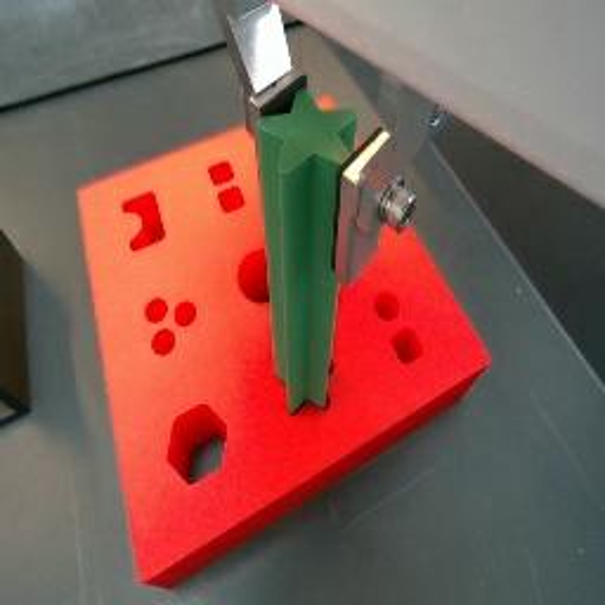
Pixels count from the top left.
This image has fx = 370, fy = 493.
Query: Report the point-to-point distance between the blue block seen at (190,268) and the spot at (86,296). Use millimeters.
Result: I can't find the blue block in this picture.
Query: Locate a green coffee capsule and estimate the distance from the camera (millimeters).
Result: I can't find the green coffee capsule in this picture.
